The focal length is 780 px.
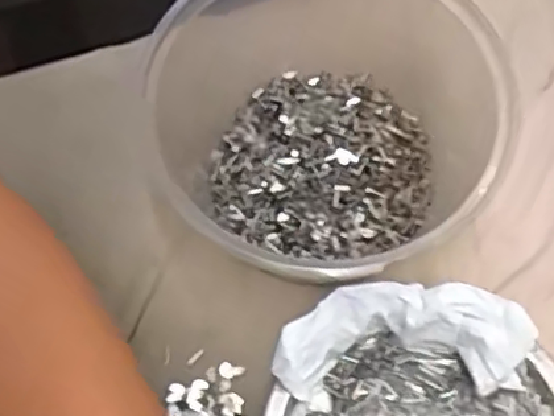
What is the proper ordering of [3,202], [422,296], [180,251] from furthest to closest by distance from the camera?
[180,251] > [422,296] > [3,202]

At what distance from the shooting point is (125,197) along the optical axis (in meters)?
0.369

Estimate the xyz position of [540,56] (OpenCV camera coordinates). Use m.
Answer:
(0.130, -0.075, 0.385)

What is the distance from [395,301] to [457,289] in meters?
0.025

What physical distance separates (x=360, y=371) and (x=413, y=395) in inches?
0.96

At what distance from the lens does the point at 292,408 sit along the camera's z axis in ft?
1.021

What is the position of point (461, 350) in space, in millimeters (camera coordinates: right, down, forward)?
(76, 59, 316)

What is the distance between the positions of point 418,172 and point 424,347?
0.266ft

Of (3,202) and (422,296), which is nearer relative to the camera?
(3,202)

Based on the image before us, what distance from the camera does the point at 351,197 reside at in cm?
34.4

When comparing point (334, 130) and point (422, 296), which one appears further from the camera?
point (334, 130)

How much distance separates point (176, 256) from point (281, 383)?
8.2 cm

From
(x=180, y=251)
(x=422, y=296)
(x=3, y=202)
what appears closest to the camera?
(x=3, y=202)

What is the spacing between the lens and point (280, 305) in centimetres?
34.6

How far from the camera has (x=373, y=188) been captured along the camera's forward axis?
1.134 feet

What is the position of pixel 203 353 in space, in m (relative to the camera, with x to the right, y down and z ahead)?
(-0.031, 0.062, 0.333)

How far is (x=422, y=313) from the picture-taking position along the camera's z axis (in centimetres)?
31.3

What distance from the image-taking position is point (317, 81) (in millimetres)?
372

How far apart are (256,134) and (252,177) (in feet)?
0.068

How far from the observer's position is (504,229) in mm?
363

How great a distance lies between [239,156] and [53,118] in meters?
0.093

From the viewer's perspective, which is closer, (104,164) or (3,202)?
(3,202)

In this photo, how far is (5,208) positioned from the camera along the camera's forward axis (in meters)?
0.265
